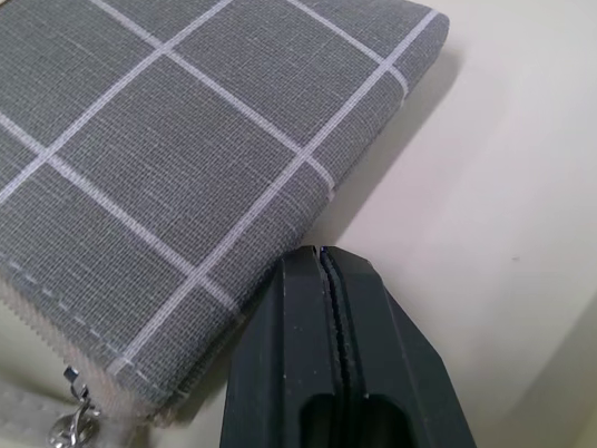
hey which is further back, the surface at (129,315) or the surface at (434,243)
the surface at (434,243)
hey which is further back, the surface at (324,87) or the surface at (388,126)
the surface at (388,126)
hey which is further back, the surface at (41,125) or the surface at (450,391)
the surface at (41,125)
Find the depth of the surface at (6,87).
8.7 cm
